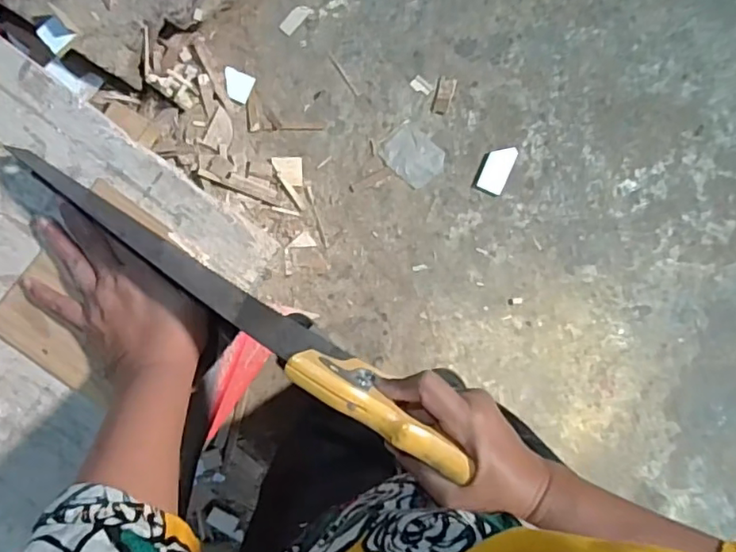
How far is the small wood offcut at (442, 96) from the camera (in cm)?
118.5
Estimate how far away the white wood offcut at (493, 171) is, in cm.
119.1
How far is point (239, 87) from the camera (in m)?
1.157
